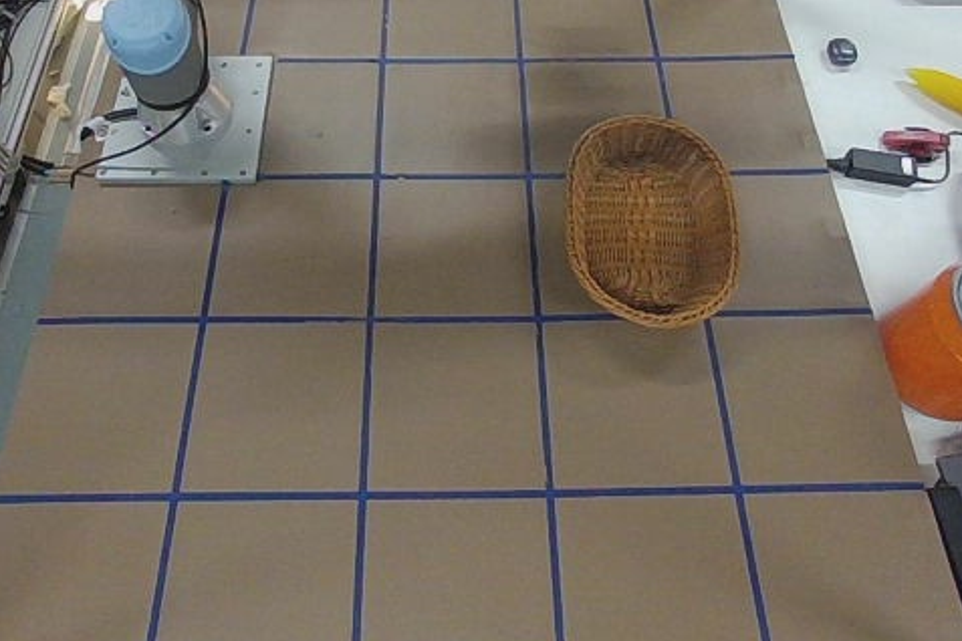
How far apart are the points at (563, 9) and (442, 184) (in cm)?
43.1
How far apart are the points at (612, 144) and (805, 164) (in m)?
0.313
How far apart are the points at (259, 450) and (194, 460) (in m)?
0.083
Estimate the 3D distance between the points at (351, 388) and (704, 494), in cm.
47.6
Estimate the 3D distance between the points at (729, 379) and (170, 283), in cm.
80.3
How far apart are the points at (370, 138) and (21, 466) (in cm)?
67.0
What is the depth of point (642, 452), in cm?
96.8
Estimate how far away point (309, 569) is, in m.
0.906
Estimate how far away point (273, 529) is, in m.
0.929
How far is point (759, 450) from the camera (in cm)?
96.7
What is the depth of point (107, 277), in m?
1.095
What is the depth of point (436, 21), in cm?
134.4
